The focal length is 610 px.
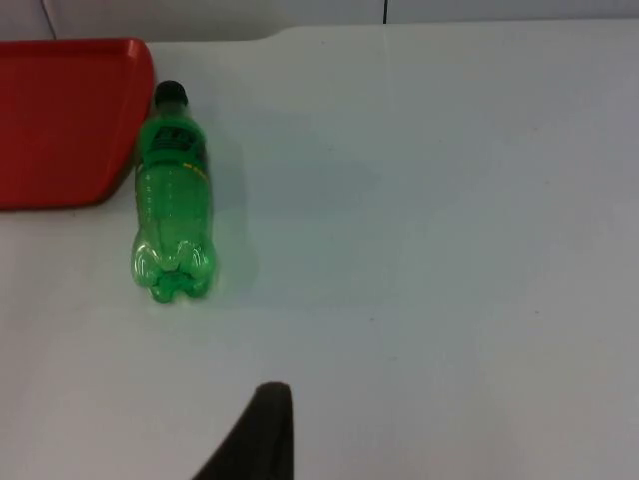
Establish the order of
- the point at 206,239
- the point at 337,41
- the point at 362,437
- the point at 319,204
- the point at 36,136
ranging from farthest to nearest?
1. the point at 337,41
2. the point at 36,136
3. the point at 319,204
4. the point at 206,239
5. the point at 362,437

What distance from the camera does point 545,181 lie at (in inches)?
21.86

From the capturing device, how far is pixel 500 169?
566 millimetres

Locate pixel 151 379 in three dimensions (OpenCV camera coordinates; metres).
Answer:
(-0.118, 0.086, 0.433)

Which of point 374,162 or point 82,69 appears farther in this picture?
point 82,69

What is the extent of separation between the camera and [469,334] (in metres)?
0.453

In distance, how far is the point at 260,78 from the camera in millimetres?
664

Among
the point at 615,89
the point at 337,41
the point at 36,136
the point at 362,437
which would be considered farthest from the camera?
the point at 337,41

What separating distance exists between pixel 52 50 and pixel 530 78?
525 mm

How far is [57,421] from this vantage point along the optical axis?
414 millimetres

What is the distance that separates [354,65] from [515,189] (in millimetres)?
240

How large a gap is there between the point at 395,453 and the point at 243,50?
491mm

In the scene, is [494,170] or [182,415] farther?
[494,170]

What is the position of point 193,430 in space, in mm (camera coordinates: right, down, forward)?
(-84, 115, 408)

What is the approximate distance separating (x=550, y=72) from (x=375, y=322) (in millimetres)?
381

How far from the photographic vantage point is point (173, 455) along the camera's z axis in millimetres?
398

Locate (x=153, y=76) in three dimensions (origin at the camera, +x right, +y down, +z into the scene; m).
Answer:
(-0.172, -0.189, 0.639)

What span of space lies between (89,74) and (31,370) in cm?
35.9

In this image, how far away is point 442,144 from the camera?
590 millimetres

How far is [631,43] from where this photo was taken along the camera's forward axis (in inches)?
27.45

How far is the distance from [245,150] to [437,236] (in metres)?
0.206

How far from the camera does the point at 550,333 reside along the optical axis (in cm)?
45.3

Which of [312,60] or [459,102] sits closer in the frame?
[459,102]
